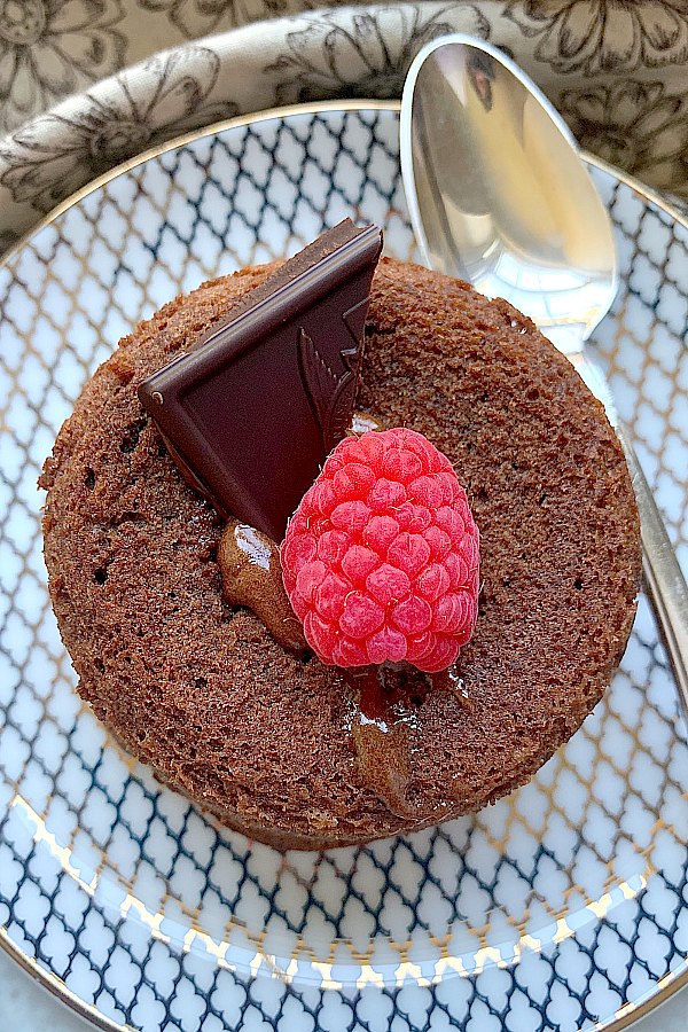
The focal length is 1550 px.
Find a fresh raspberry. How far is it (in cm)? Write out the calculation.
Position in the image: (383, 556)
Edge pixels: (383, 430), (385, 659)
Apparent span = √((385 - 383)² + (659 - 430)²) = 229 px
True span ≈ 2.5 cm
Depth = focal length × true span / apparent span = 1550 × 2.5 / 229 = 16.9 cm
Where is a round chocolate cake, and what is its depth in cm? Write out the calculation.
Position in the image: (303, 705)
Edge pixels: (73, 659), (628, 494)
Apparent span = √((628 - 73)² + (659 - 494)²) = 579 px
True span ≈ 7.1 cm
Depth = focal length × true span / apparent span = 1550 × 7.1 / 579 = 19.0 cm
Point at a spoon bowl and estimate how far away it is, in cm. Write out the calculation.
Position in the image: (502, 188)
Edge pixels: (424, 48), (587, 335)
Apparent span = √((587 - 424)² + (335 - 48)²) = 330 px
True span ≈ 4.7 cm
Depth = focal length × true span / apparent span = 1550 × 4.7 / 330 = 22.1 cm
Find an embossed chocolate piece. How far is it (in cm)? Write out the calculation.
Position in the image: (272, 382)
Edge pixels: (208, 499), (357, 228)
Apparent span = √((357 - 208)² + (499 - 228)²) = 309 px
True span ≈ 3.7 cm
Depth = focal length × true span / apparent span = 1550 × 3.7 / 309 = 18.6 cm
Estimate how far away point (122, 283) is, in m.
0.227
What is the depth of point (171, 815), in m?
0.216
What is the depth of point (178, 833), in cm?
21.6
